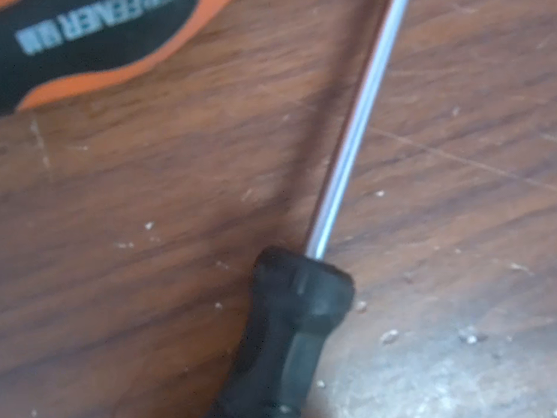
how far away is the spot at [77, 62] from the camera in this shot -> around 2.6 inches
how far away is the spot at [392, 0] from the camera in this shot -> around 3.6 inches
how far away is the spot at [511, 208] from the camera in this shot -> around 4.1 inches
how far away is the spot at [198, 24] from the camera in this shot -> around 2.9 inches
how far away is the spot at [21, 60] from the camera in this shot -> around 2.4 inches
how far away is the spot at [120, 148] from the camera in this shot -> around 3.4 inches
